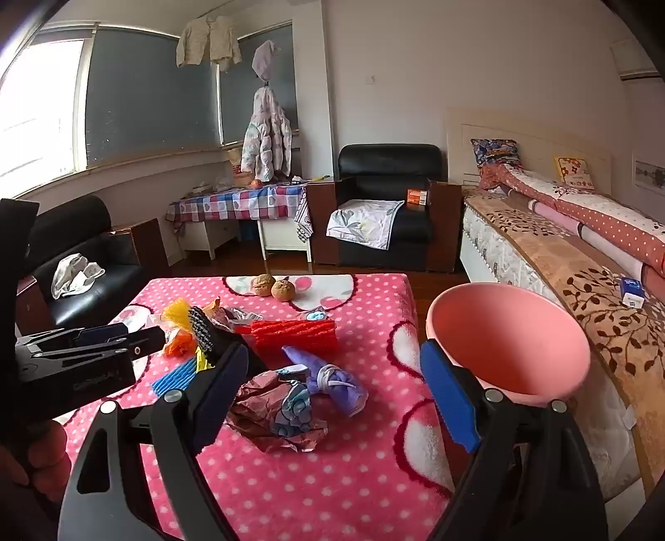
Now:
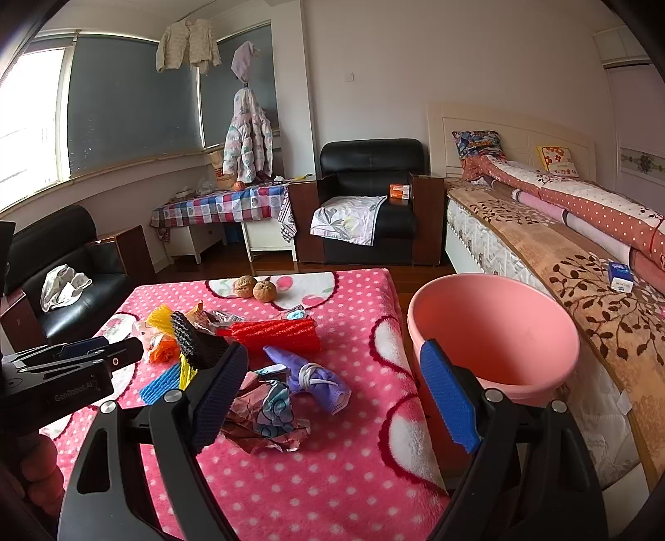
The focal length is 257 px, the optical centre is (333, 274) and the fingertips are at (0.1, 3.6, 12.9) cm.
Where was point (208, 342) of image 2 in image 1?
[225, 339]
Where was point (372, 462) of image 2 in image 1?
[386, 465]
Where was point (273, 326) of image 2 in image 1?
[294, 326]
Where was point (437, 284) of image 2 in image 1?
[455, 292]
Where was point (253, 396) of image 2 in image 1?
[273, 395]
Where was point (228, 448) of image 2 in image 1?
[242, 446]
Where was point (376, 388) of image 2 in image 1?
[393, 392]
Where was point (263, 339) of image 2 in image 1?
[283, 338]
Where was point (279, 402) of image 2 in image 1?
[299, 402]
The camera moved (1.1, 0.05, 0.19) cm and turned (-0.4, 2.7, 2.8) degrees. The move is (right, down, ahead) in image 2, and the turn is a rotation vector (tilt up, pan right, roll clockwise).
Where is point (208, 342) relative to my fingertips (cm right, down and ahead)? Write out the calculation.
In image 1: (225, 339)
Lens distortion: too large to triangulate
Estimated depth ≈ 23.5 cm
Right of the camera ≈ -12.9 cm
Down from the camera ≈ 7.0 cm
From the fingertips = (right, down, depth) - fingertips = (-12.9, 7.0, 23.5) - (0.1, 3.6, 12.9) = (-13.0, 3.4, 10.6) cm
Between the fingers? no
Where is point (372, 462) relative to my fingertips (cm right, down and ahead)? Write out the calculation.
In image 1: (386, 465)
Lens distortion: too large to triangulate
Estimated depth ≈ 15.5 cm
Right of the camera ≈ 2.9 cm
Down from the camera ≈ 14.3 cm
From the fingertips = (right, down, depth) - fingertips = (2.9, 14.3, 15.5) - (0.1, 3.6, 12.9) = (2.8, 10.7, 2.6) cm
Between the fingers? no
